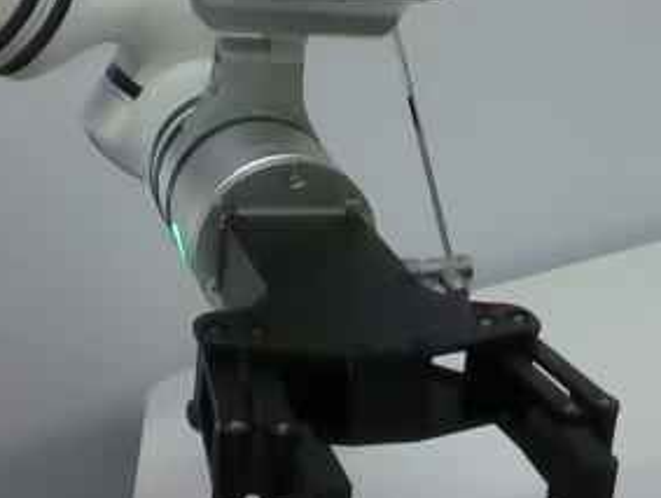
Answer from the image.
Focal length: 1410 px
The distance from the camera to pixel (377,122) is 84.3 cm.
The camera sees pixel (94,3) at a depth of 53.7 cm.
The 3D distance between pixel (377,122) and pixel (143,199) comes to 14.5 cm.
The camera depth at pixel (442,459) is 62.1 cm.
